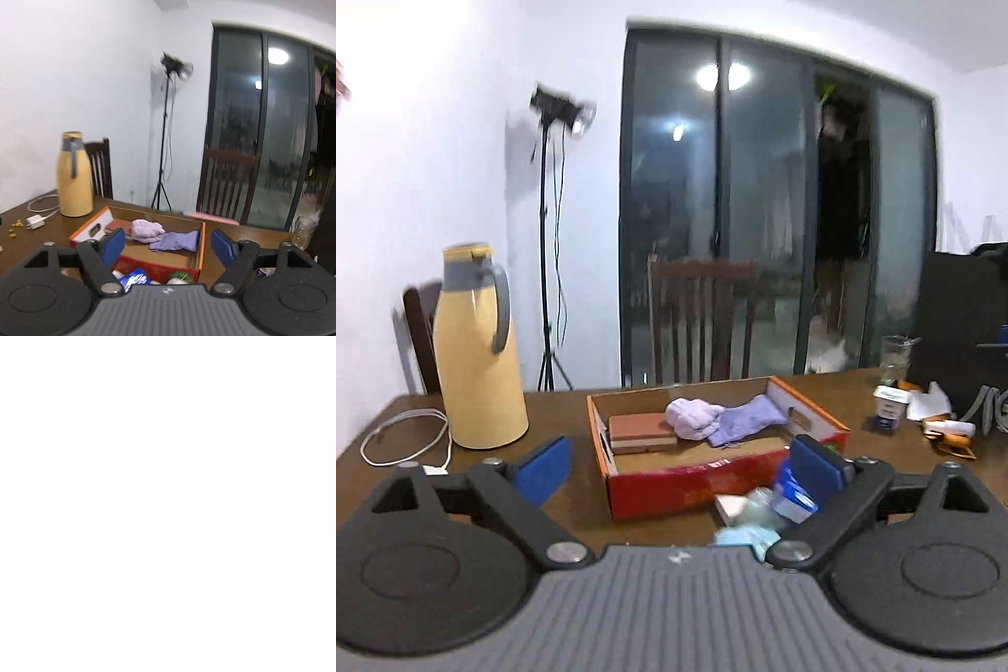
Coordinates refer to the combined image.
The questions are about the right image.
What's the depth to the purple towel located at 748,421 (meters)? 0.613 m
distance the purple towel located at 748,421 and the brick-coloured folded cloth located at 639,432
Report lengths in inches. 7.0 in
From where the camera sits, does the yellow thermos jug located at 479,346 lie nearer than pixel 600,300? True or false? true
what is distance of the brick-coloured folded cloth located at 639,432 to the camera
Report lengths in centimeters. 57.1 cm
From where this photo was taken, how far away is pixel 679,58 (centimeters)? 189.3 cm
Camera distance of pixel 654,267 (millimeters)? 1408 mm
